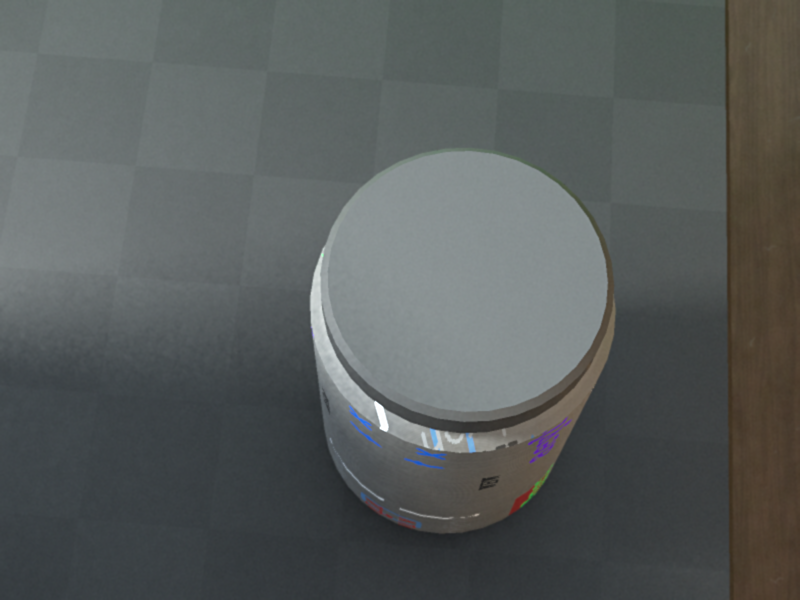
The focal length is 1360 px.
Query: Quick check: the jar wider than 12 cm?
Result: no
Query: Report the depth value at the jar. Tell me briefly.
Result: Somewhere near 34.4 cm.
